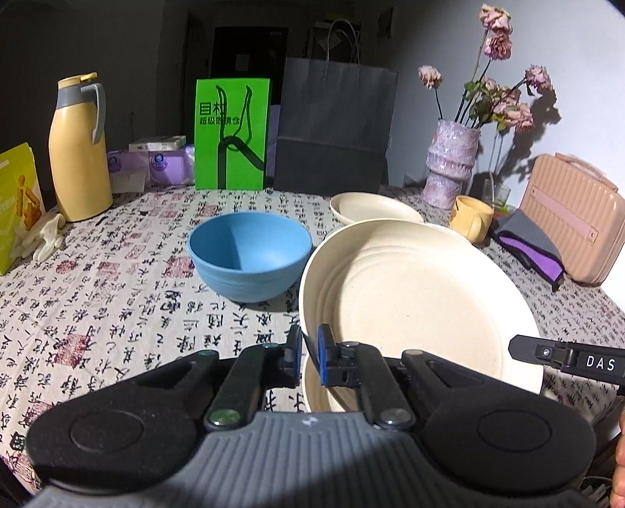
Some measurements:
The depth of pixel 361,326 is 20.2 cm.
The camera's distance to pixel 258,166 comes out to 67.6 cm.
Pixel 365,356 lies at a distance from pixel 258,166 of about 65.2 cm.
Depth-wise, of pixel 180,37 and pixel 365,356, the nearer is pixel 365,356.
From where the picture was taken, pixel 460,95 is about 113.5 cm away.
By my estimate, pixel 236,382 is 7.3 cm from the camera.
